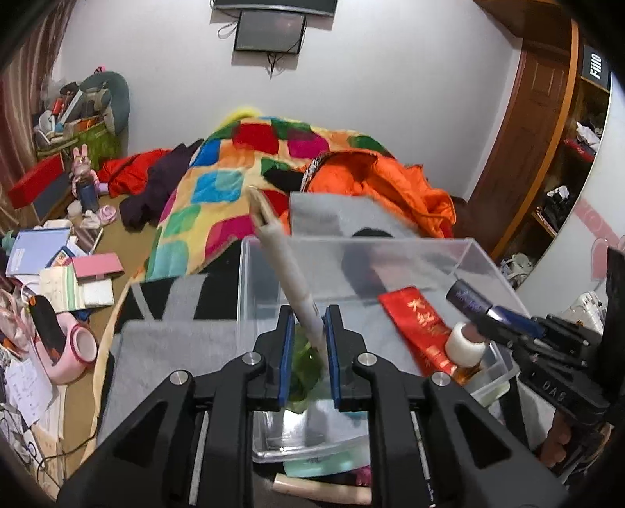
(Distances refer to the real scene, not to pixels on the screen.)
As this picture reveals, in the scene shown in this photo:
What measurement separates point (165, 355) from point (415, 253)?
258 mm

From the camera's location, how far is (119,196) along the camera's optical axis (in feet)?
2.45

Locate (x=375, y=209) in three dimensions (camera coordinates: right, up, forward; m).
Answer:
(0.121, 0.082, 0.443)

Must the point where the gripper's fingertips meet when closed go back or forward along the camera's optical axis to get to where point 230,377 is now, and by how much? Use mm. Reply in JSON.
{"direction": "back", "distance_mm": 64}

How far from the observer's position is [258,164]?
0.64 meters

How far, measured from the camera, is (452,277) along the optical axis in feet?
0.89

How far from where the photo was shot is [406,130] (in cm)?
162.2

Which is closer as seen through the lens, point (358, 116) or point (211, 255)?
point (211, 255)

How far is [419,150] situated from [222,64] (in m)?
1.65

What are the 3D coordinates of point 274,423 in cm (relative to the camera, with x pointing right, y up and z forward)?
(-2.9, -12.7, 14.5)

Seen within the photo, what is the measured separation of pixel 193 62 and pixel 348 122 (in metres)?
1.17

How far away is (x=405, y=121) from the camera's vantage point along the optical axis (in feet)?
5.14

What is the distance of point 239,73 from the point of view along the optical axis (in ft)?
3.81

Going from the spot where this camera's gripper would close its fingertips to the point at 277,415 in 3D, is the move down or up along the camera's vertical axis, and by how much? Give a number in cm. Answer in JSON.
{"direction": "down", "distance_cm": 8.9}

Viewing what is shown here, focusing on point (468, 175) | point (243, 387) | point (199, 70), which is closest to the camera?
point (243, 387)

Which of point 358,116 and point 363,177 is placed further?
point 358,116

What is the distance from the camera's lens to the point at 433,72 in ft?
4.16

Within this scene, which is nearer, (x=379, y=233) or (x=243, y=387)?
(x=243, y=387)

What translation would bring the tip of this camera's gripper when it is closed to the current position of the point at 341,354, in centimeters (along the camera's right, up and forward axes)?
(1.1, -0.3, -4.7)

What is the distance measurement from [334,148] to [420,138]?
4.440 feet

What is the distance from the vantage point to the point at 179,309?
8.27 inches

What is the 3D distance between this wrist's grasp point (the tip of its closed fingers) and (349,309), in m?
0.12

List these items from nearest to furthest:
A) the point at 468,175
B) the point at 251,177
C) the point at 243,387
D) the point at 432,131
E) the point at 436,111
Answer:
the point at 243,387
the point at 251,177
the point at 436,111
the point at 432,131
the point at 468,175

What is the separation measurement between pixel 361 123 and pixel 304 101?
45.2cm

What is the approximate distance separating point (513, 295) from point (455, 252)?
9.0 centimetres

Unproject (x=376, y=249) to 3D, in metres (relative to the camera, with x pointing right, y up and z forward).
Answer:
(0.059, 0.003, 0.219)

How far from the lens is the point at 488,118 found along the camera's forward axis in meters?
1.54
